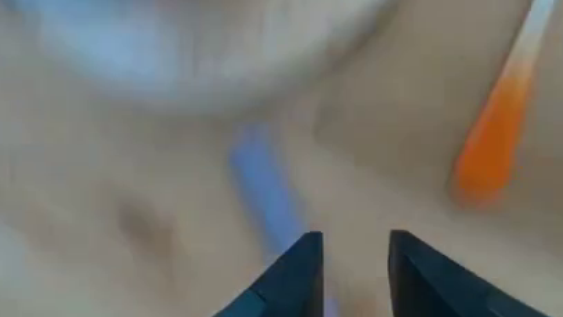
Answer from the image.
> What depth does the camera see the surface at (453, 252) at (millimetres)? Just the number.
165
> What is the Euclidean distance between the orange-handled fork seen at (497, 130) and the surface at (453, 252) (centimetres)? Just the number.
4.8
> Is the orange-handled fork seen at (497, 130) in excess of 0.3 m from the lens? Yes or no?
No
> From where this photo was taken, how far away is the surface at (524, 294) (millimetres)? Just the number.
157
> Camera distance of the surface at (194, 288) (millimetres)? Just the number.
210
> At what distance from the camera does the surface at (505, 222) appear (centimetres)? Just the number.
15.7
